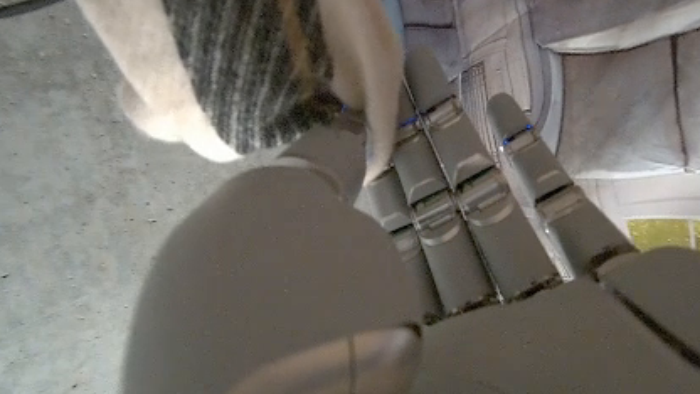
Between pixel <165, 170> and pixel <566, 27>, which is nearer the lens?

pixel <566, 27>

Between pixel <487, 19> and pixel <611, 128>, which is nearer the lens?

pixel <611, 128>

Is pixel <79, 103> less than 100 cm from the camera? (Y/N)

Y

